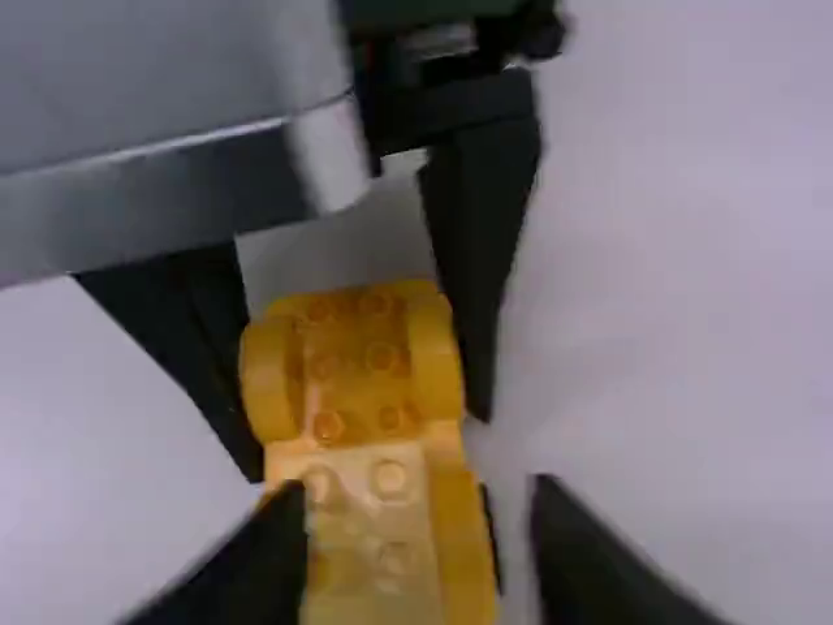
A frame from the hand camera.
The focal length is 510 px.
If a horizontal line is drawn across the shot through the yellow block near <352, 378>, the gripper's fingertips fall below it.
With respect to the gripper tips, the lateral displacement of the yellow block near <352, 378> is 0.7 in left.
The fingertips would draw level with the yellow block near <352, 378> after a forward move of 1.8 in.
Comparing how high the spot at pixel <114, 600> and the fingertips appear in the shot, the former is lower.
